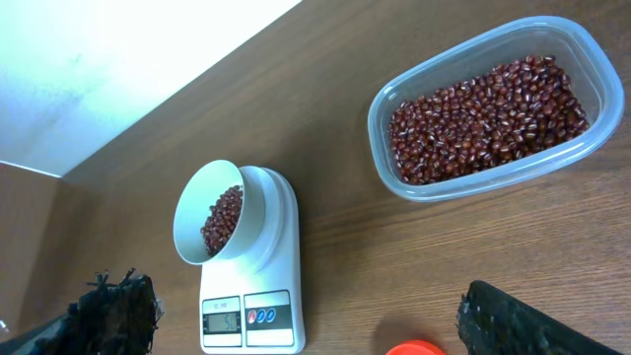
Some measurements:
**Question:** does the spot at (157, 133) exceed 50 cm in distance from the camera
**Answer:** Yep.

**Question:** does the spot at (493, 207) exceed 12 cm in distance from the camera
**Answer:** Yep.

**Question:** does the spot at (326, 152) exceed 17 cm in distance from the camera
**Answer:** Yep.

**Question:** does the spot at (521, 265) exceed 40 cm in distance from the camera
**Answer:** Nope.

